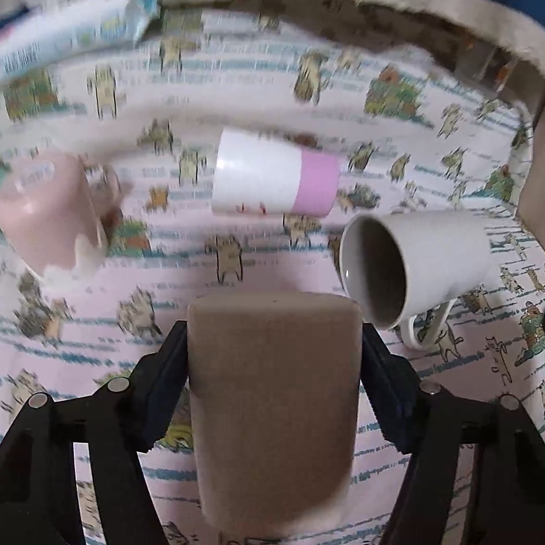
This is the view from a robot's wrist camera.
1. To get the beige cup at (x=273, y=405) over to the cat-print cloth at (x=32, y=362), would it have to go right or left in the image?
Left.
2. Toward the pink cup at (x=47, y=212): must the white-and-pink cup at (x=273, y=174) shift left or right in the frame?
Left.
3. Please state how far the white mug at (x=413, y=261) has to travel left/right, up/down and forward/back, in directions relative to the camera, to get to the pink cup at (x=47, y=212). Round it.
Left 24 centimeters; up 3 centimeters; back 1 centimeter.
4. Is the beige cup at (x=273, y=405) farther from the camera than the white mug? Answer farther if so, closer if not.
Closer.
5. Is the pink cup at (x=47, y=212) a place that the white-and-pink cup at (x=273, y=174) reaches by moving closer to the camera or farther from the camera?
Closer.
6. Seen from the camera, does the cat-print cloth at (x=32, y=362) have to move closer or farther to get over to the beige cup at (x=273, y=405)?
Closer.
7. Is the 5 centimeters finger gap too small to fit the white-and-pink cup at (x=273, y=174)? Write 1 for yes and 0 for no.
1
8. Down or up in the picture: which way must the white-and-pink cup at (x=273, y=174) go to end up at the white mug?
Down.
